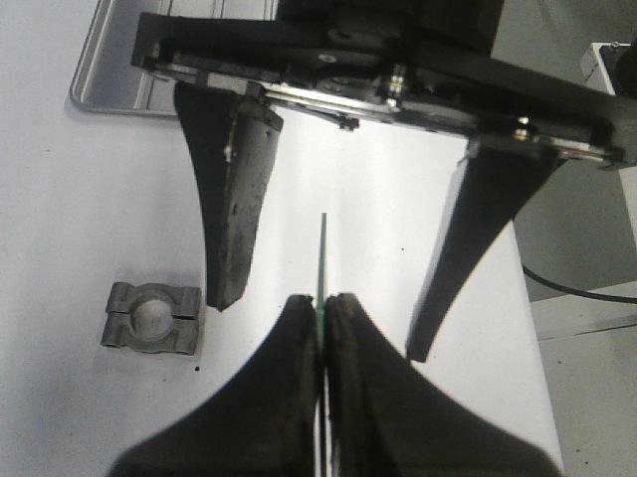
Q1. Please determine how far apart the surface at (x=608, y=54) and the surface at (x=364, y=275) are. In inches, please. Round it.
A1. ~12 in

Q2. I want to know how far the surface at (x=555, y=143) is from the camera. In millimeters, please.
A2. ~139 mm

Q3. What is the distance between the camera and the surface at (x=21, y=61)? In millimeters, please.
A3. ~387 mm

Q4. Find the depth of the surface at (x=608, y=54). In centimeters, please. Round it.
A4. ~44 cm

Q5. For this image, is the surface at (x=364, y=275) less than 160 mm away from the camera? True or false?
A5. false

